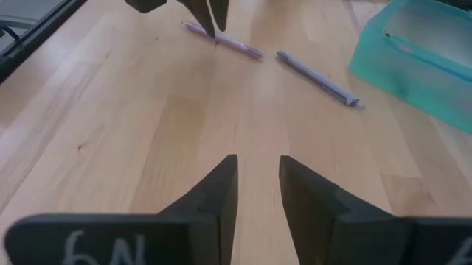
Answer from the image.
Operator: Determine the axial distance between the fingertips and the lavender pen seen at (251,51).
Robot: Approx. 278mm
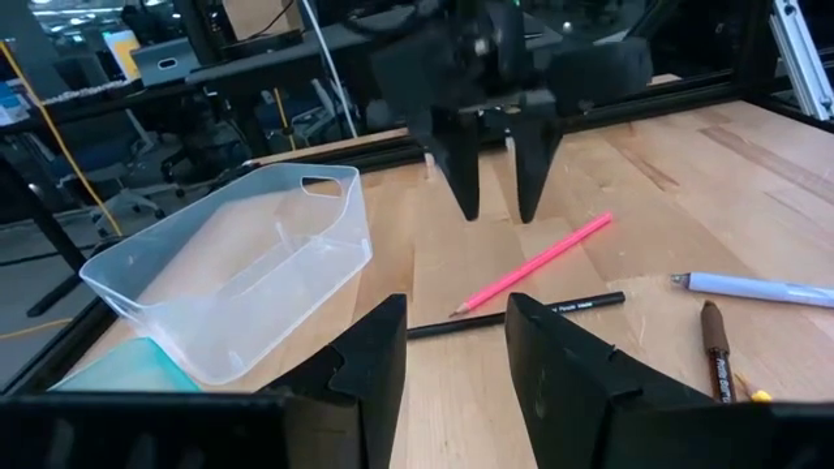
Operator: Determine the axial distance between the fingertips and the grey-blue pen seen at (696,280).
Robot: Approx. 149mm
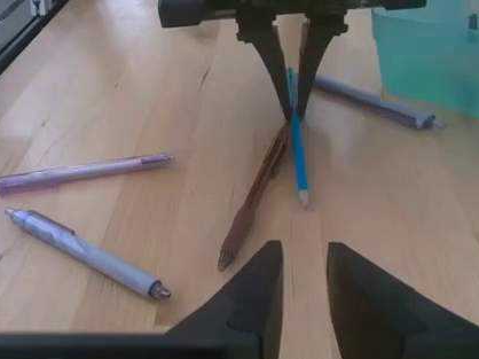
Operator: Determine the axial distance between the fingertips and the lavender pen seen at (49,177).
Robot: Approx. 171mm
